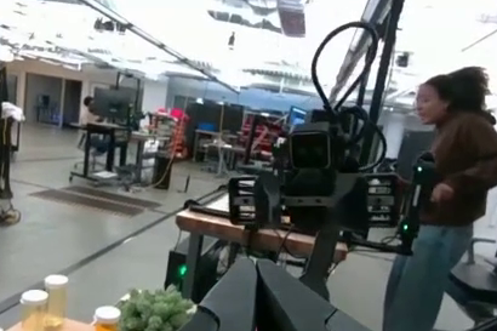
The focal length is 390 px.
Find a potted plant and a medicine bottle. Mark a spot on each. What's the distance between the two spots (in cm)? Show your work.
Potted plant: at (156, 310), depth ≈ 60.0 cm
Medicine bottle: at (57, 280), depth ≈ 47.1 cm
Offset across the image ≈ 11.9 cm
Depth offset = 60.0 − 47.1 = 12.9 cm
Distance = √(offset across the image² + depth offset²) = √(11.9² + 12.9²) = 17.6 cm
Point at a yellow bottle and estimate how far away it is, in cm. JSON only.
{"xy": [33, 297], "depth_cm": 41.9}
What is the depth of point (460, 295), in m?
2.453
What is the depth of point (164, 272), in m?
3.170
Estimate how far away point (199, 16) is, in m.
5.041
